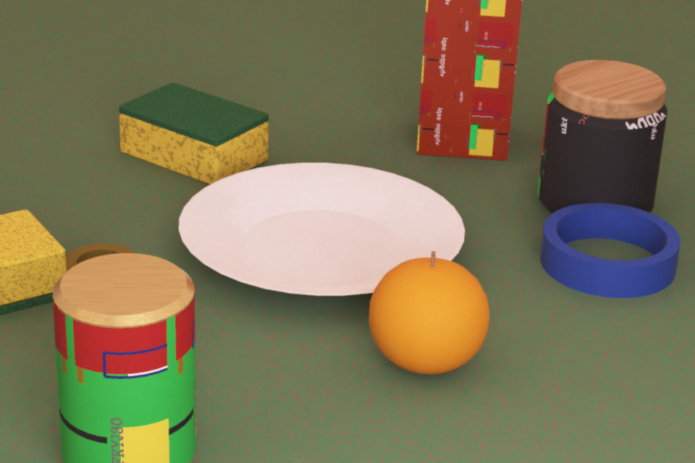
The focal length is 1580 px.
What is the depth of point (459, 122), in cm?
122.9
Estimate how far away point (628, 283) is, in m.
1.05
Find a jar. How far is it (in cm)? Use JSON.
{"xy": [602, 136], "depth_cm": 110.5}
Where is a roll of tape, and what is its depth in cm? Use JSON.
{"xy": [607, 270], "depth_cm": 104.7}
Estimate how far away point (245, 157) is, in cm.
119.7
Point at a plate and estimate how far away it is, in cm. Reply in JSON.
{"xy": [317, 226], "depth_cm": 112.2}
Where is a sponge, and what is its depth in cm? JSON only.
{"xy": [193, 133], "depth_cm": 117.1}
